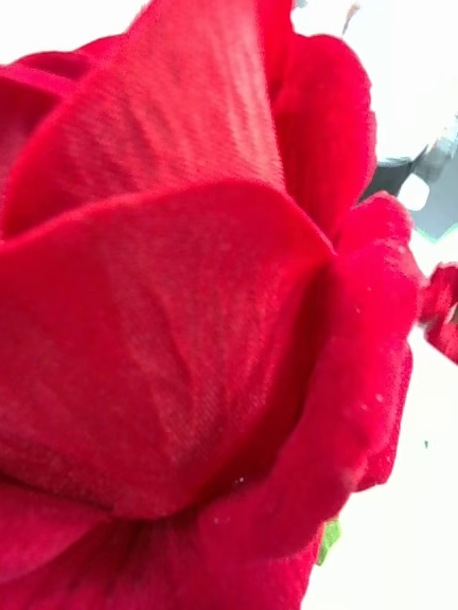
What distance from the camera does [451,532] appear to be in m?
0.491

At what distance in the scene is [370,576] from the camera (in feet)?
1.391

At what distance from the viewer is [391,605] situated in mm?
411

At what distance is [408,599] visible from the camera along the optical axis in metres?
0.420

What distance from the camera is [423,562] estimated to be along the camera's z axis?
453 mm

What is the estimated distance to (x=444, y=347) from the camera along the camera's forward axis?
66.4 cm

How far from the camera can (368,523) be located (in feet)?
1.523

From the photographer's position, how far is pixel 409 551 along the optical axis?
0.457 metres
